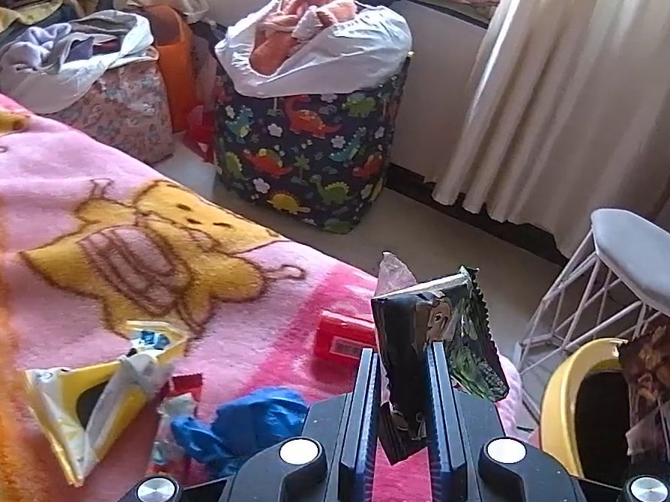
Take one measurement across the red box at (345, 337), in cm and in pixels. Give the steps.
True size ≈ 3.1 cm
Opposite edges: (340, 362), (350, 317)
Apparent size = √((350 - 340)² + (362 - 317)²) = 46 px
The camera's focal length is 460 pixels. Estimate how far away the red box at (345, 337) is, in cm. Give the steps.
Depth = focal length × true size / apparent size = 460 × 3.1 / 46 = 31.0 cm
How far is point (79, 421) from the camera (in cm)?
19.2
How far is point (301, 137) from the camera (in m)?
1.11
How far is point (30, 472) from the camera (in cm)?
16.2
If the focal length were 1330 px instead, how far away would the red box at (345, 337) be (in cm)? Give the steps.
Depth = focal length × true size / apparent size = 1330 × 3.1 / 46 = 89.6 cm
